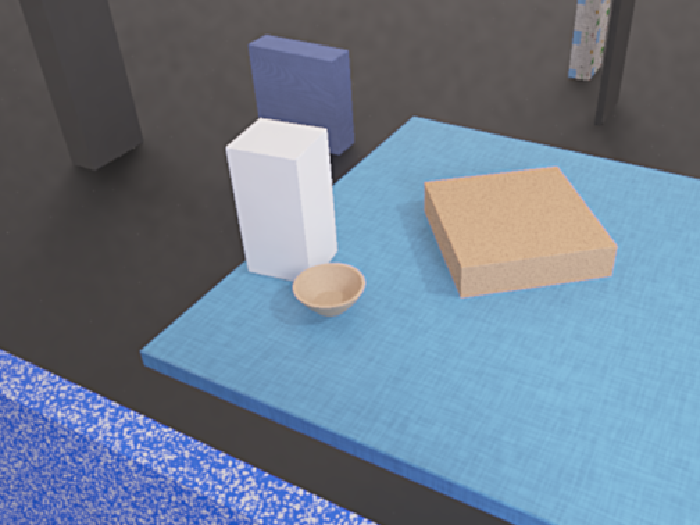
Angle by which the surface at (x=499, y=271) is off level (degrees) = 90
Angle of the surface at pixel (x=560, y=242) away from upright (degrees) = 90
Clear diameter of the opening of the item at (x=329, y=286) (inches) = 3.6
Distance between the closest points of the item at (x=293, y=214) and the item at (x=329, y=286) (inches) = 0.3
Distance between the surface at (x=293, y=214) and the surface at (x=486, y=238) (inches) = 11.0
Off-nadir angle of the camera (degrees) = 53
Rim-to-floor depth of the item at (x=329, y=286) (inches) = 1.2
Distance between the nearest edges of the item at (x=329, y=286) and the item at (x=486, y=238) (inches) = 5.2
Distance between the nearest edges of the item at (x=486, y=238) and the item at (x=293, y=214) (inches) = 6.2
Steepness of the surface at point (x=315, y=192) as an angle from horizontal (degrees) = 90
